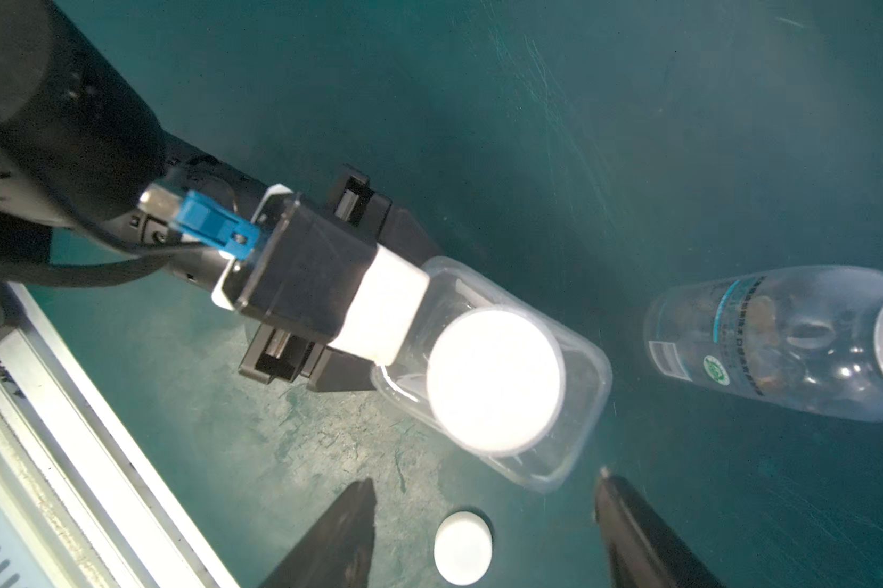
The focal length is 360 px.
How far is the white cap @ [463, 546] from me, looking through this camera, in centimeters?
Around 24.3 cm.
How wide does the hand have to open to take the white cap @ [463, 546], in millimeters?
Around 40 mm.
